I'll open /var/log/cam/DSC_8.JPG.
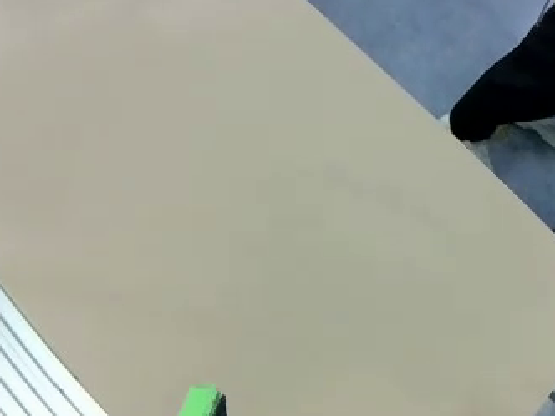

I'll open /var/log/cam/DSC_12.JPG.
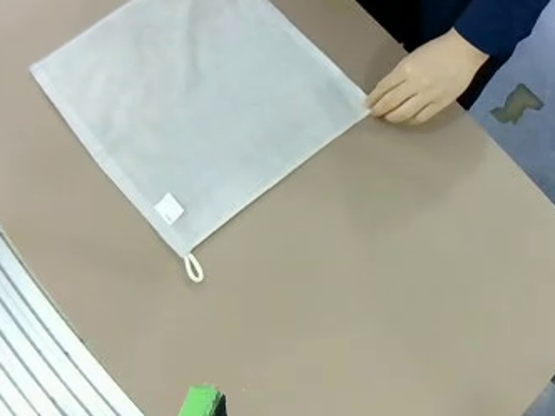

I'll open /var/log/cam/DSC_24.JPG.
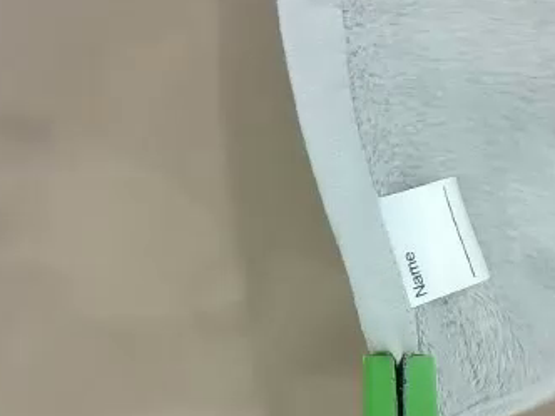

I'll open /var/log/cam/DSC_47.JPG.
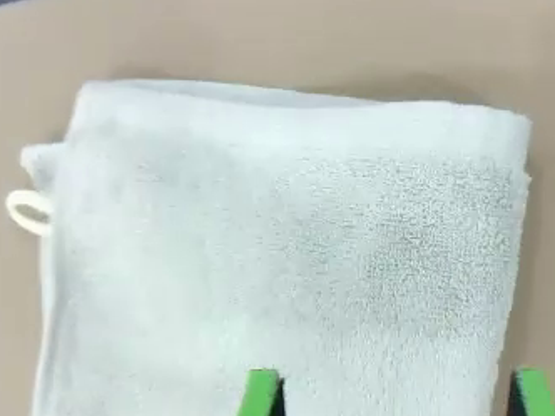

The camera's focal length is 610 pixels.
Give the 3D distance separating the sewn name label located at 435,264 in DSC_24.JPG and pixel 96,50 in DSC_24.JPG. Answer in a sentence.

They're about 127 millimeters apart.

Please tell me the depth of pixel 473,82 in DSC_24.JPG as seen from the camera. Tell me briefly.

Close to 172 millimeters.

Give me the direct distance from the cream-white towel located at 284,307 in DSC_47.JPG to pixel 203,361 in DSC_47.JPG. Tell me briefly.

roughly 36 millimeters

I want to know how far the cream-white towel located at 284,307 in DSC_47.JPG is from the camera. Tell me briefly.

Around 203 millimeters.

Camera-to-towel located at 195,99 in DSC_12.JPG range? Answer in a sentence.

It's 807 millimeters away.

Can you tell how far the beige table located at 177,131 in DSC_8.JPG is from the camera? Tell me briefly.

Maybe 809 millimeters.

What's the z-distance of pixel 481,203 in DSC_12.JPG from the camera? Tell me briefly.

Somewhere near 801 millimeters.

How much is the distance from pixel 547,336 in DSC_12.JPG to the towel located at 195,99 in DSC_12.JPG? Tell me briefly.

Roughly 574 millimeters.

